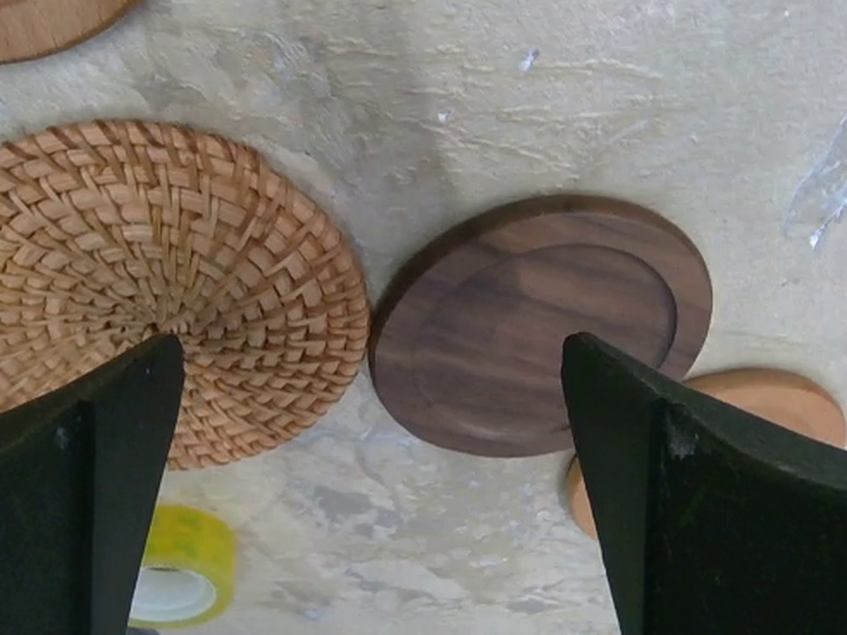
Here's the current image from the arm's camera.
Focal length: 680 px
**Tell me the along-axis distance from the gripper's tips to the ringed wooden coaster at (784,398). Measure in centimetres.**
Around 1.4 cm forward.

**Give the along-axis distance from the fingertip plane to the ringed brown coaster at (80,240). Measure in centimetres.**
Roughly 1.5 cm.

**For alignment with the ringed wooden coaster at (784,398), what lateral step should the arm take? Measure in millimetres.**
Just about 122 mm right.

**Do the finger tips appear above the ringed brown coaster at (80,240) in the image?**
No.

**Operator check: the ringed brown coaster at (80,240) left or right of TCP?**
Easy: left.

